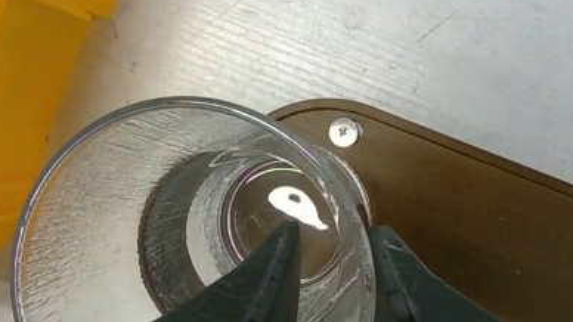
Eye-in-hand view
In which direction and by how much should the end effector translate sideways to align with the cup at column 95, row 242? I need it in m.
Left 0.073 meters.
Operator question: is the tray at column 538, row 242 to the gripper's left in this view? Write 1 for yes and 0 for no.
0
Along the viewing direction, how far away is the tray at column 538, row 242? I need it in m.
0.226 meters.
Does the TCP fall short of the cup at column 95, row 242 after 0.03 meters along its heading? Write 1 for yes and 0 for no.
0
